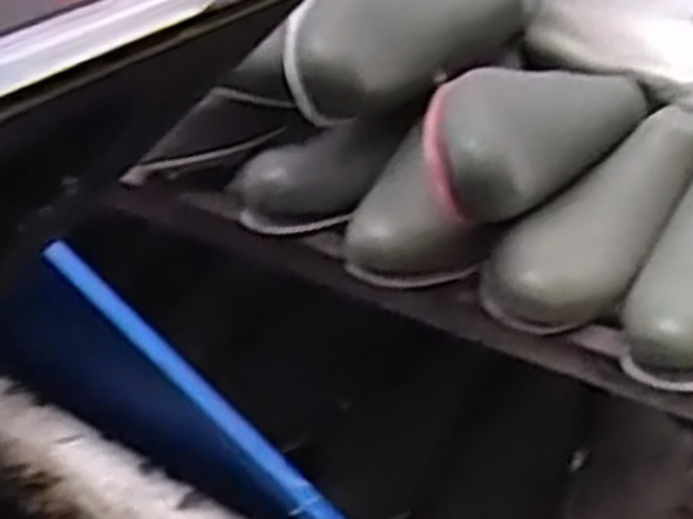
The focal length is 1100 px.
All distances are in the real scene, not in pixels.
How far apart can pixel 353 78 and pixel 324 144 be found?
0.236 feet

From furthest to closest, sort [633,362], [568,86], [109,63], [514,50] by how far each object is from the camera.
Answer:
[514,50] > [568,86] > [633,362] > [109,63]

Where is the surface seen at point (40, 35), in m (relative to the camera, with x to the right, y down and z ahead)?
(-0.103, -0.075, 0.368)

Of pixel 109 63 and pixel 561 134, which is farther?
pixel 561 134

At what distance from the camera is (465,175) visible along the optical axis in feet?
2.154

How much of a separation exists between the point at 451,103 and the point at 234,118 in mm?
156

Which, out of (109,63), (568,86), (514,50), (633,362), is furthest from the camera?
(514,50)

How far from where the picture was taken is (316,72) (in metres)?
0.696

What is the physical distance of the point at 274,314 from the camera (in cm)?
95.1

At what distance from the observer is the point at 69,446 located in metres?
0.838

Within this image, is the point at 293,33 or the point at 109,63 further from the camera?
the point at 293,33

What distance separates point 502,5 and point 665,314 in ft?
0.845

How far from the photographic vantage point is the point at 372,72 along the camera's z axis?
0.707 meters

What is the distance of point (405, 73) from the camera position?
0.728 metres

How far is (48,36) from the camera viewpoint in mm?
370

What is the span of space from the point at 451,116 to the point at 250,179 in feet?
0.521

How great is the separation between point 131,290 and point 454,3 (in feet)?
1.305

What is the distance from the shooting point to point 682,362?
0.644 metres

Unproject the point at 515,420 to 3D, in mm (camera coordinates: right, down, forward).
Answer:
(140, 134, 919)

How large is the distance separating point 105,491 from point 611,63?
49.2 centimetres

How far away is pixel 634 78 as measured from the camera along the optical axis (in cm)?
81.6

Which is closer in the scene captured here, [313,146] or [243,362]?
[313,146]

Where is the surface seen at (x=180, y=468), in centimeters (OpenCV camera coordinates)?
(-12.6, 15.8, 82.1)
